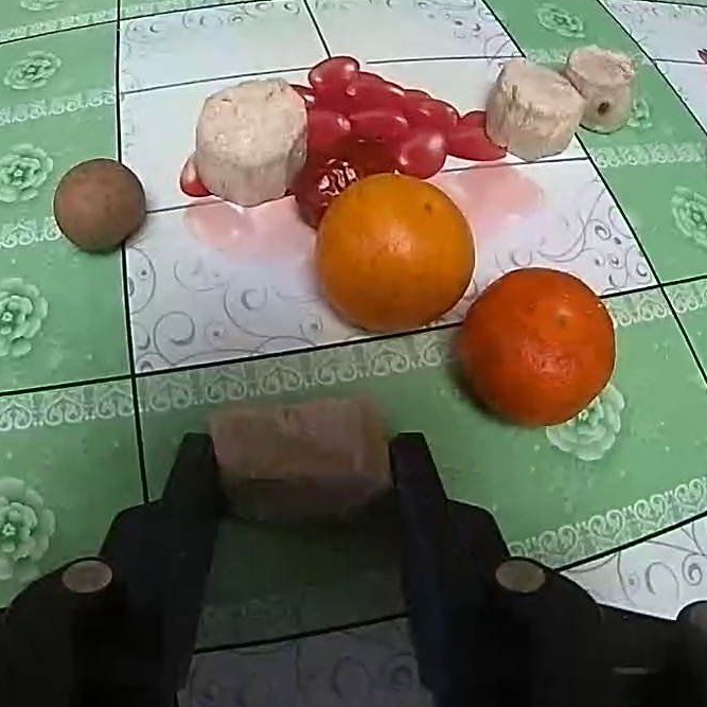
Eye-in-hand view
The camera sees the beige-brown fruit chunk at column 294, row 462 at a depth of 0.11 meters.
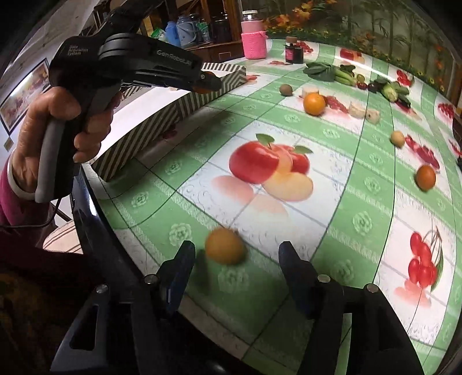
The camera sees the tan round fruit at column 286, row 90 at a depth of 0.25 meters.
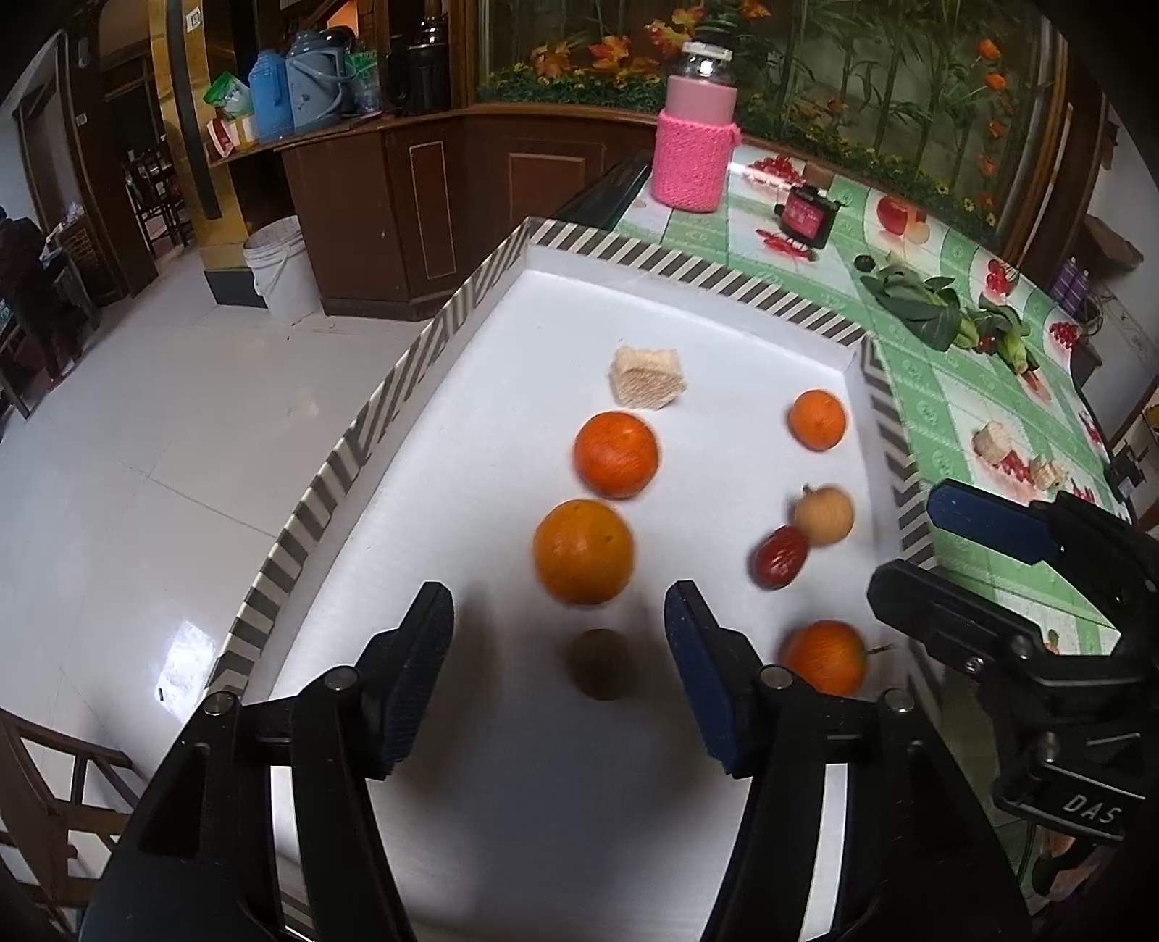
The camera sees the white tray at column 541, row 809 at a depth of 0.11 meters.
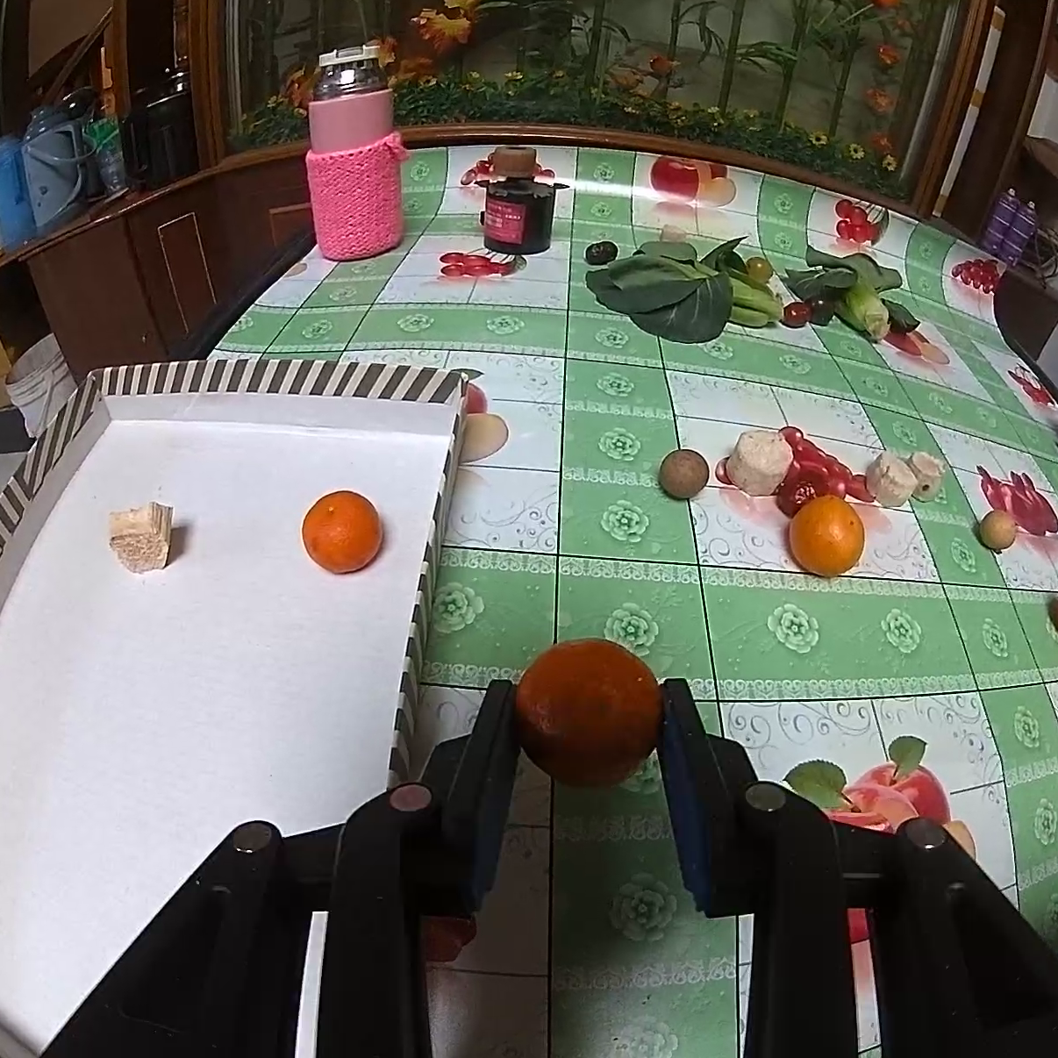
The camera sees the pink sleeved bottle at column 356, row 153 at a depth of 0.29 meters.
